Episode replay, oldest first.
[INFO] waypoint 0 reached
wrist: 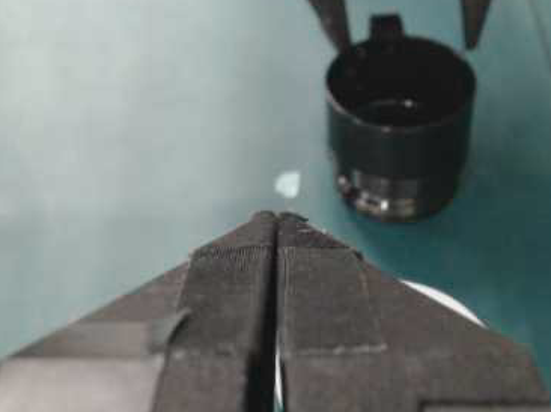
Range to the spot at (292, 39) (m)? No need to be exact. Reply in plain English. About 0.59 metres.
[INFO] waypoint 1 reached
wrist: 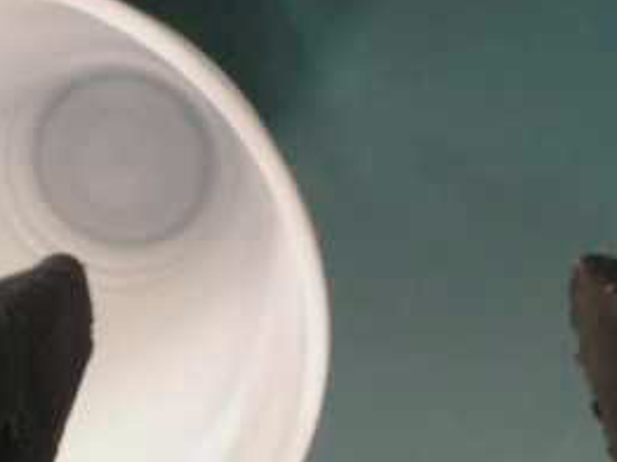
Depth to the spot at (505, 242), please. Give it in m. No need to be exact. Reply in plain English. Depth: 0.24 metres.
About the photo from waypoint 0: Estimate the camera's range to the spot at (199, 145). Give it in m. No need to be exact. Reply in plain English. Looks like 0.53 metres.
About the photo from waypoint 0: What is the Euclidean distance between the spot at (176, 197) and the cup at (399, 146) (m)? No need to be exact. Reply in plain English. Roughly 0.13 metres in a straight line.
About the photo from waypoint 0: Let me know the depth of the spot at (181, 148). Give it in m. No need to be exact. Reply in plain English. The camera is 0.53 metres from the spot at (181, 148).
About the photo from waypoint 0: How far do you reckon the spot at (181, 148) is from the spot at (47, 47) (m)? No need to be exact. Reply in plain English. It comes to 0.13 metres.
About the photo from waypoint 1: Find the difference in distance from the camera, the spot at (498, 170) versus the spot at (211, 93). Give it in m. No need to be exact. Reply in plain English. About 0.07 metres.
